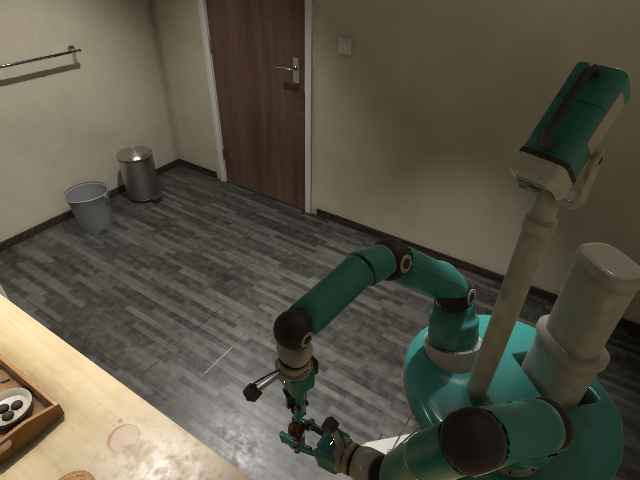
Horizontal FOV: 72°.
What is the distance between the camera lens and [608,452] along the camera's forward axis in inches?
39.74

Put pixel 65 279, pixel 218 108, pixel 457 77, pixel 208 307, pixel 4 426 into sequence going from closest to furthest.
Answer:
pixel 4 426 < pixel 457 77 < pixel 208 307 < pixel 65 279 < pixel 218 108

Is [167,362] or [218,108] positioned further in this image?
[218,108]

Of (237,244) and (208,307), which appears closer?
(208,307)

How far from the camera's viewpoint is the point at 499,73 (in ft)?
6.891

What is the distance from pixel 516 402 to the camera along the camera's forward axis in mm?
776

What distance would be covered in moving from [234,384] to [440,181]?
1.586 meters

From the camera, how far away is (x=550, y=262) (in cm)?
242.8

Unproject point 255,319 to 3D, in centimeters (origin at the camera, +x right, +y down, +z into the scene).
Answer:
(-35.2, 43.3, 238.2)

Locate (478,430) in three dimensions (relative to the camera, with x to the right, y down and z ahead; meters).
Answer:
(0.219, 0.263, 0.604)

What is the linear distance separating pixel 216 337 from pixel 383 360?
86.6cm

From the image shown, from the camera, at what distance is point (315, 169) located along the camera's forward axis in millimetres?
3033

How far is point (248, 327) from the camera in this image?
2.335 metres

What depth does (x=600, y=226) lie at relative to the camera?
2.191 m

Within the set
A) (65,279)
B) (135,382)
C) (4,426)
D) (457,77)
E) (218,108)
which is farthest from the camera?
(218,108)

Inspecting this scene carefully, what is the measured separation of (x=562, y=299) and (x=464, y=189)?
60.77 inches

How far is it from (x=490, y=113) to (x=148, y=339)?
2097 mm

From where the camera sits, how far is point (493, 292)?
2591mm

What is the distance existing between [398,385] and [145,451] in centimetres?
130.9

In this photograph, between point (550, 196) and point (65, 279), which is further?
point (65, 279)

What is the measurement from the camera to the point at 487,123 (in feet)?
7.368

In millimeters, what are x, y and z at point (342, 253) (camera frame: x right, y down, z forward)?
(148, 89, 2869)

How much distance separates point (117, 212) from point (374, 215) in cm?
188.0
